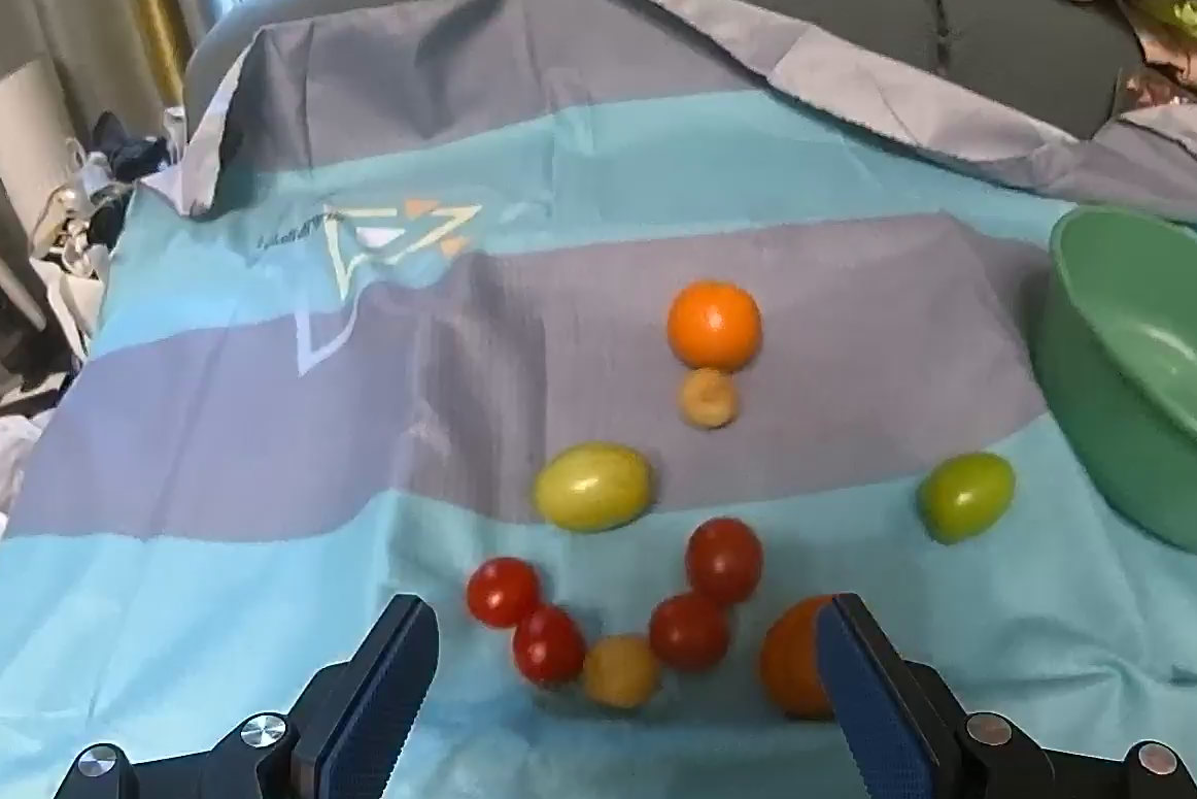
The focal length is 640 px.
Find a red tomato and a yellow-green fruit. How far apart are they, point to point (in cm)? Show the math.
Red tomato: pixel (723, 554), depth ≈ 22.3 cm
Yellow-green fruit: pixel (591, 489), depth ≈ 24.0 cm
Difference across the image ≈ 5.3 cm
Depth difference = 24.0 - 22.3 = 1.7 cm
Total distance = √(difference across the image² + depth difference²) = √(5.3² + 1.7²) = 5.6 cm
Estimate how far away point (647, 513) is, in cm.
26.5
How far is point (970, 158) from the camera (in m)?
0.424
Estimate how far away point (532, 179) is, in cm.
45.8
